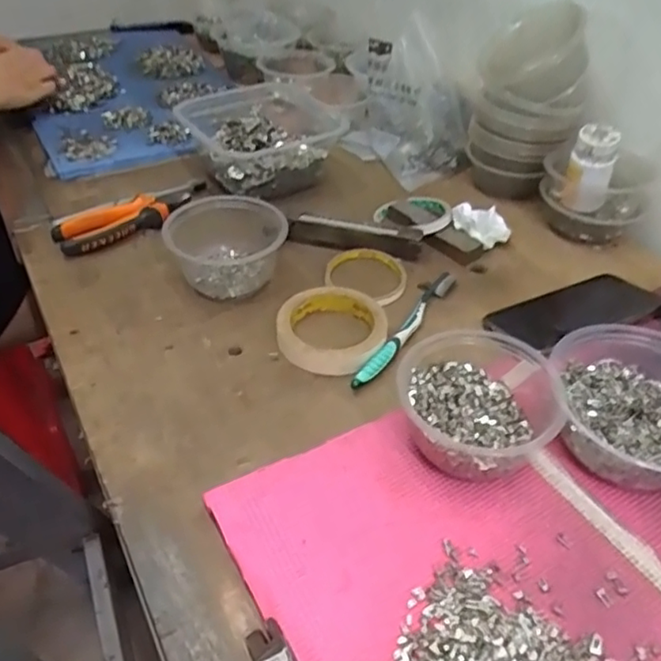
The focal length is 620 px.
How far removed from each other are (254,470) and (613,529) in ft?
0.823

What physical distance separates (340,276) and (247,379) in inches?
7.02

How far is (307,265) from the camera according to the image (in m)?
0.645

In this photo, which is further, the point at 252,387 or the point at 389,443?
the point at 252,387

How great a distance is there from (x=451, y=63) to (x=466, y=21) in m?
0.054

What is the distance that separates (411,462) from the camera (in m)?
0.459

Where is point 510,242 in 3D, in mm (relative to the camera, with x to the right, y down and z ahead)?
(201, -99, 695)

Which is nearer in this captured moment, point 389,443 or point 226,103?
point 389,443

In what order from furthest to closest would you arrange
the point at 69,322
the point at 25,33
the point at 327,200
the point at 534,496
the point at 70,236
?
the point at 25,33
the point at 327,200
the point at 70,236
the point at 69,322
the point at 534,496

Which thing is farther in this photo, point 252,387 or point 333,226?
point 333,226

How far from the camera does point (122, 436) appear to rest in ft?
1.595

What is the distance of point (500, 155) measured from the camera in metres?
0.744

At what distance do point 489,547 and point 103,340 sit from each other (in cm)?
37.2

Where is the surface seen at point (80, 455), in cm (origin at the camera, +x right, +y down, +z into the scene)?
(-53.1, 26.6, 132.1)

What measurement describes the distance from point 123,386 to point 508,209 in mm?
496

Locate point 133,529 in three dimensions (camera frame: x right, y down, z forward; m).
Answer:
(-0.136, 0.137, 0.429)

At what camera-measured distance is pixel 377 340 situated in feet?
1.780

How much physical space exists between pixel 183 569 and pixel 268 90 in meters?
0.677

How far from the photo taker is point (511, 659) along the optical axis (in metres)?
0.354

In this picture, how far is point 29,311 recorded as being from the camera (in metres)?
0.873

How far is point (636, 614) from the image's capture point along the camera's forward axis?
378 mm

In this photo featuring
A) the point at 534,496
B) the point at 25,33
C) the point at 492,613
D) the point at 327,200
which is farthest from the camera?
the point at 25,33

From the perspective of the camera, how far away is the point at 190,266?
1.977 feet
